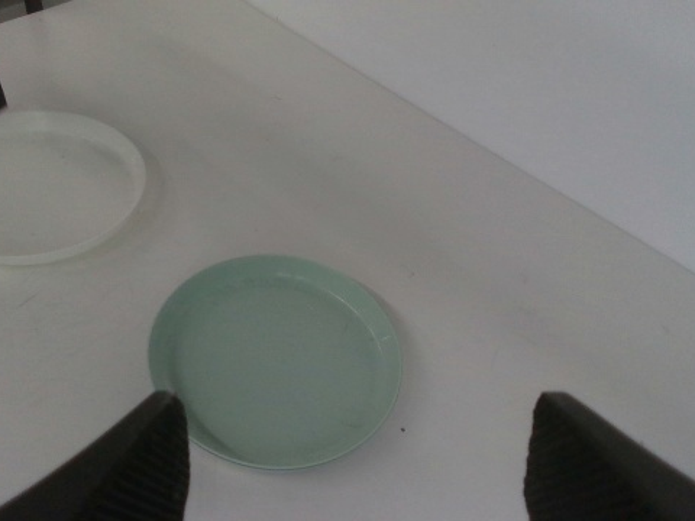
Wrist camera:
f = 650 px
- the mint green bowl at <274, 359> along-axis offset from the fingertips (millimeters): 343
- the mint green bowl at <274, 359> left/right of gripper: left
